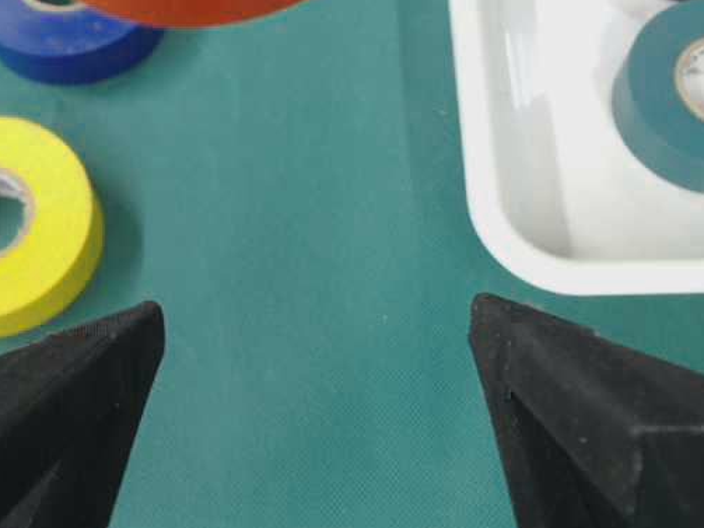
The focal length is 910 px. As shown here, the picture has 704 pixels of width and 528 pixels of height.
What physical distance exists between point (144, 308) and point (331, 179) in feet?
0.614

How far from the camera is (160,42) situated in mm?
347

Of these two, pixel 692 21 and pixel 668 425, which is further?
pixel 692 21

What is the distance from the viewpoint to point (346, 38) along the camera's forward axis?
1.148ft

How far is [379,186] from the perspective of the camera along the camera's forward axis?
0.326 meters

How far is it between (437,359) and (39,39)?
18.0cm

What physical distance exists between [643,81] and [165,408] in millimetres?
198

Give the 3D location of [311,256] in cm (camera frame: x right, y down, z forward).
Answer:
(-1.4, -0.2, 31.4)

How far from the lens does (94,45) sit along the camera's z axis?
0.323 m

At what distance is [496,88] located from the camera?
13.30 inches

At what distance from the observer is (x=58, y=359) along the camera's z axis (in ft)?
0.380

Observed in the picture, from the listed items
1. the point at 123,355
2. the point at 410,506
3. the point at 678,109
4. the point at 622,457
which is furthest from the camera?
the point at 678,109

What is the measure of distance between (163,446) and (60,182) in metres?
0.094

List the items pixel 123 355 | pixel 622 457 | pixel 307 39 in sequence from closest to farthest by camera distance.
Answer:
1. pixel 622 457
2. pixel 123 355
3. pixel 307 39

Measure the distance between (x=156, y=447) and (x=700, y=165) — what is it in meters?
0.204

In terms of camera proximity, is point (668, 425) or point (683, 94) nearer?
point (668, 425)

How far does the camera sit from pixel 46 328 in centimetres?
30.1

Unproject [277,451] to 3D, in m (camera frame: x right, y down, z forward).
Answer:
(-0.024, 0.060, 0.287)

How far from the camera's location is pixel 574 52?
34.9 cm

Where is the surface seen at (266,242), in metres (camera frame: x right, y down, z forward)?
(-0.030, -0.007, 0.316)

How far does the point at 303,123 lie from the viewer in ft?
1.099

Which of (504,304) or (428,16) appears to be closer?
(504,304)

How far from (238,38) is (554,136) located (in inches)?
4.90
